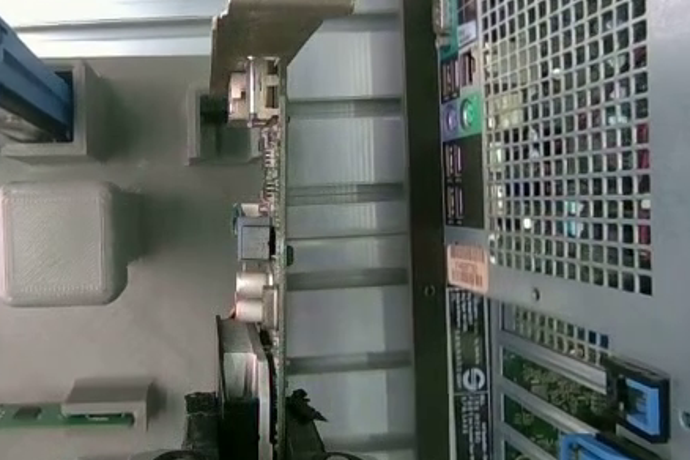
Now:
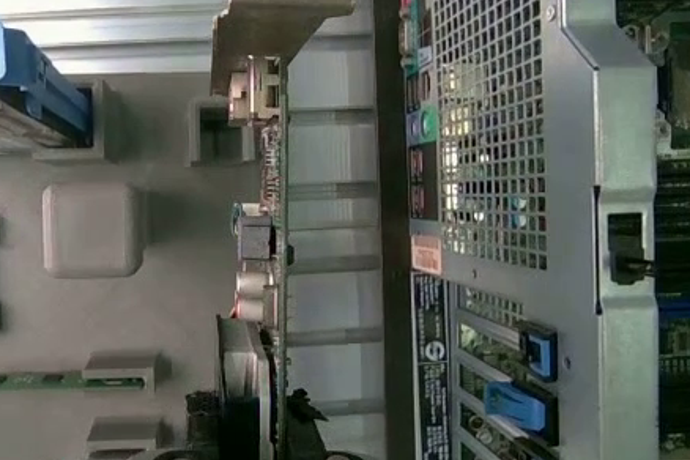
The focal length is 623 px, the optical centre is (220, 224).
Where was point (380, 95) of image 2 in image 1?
[409, 82]
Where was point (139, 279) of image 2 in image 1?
[129, 296]
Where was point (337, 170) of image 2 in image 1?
[358, 170]
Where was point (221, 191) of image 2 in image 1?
[223, 193]
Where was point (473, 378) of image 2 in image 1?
[519, 412]
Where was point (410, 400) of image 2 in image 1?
[444, 436]
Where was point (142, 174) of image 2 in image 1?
[133, 173]
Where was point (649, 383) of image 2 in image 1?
out of view
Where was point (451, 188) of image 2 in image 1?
[502, 189]
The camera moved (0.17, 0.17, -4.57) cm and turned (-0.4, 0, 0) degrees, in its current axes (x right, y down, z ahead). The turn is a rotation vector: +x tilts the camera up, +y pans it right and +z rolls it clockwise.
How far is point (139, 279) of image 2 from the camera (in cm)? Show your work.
In image 1: (129, 296)
Lens distortion: small
Without the rotation = (129, 296) rotated by (0.4, 0, 0) degrees = (129, 292)
Parallax in y = 292 − 279 = 13 px
Pixels from centre = 292 − 224 = 68 px
Depth = (focal length × move down − pixels from centre × move ahead) ÷ parallax = (623 × 0.17 − 68 × (-4.57)) ÷ 13 = (105.91 − (-310.76)) ÷ 13 = 416.67 ÷ 13 = 32.1 cm
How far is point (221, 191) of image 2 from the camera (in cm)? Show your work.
In image 1: (223, 193)
Lens distortion: small
Without the rotation = (223, 193) rotated by (0.4, 0, 0) degrees = (223, 189)
Parallax in x = 223 − 221 = 2 px, too small to triangulate
Depth ≈ 32.9 cm
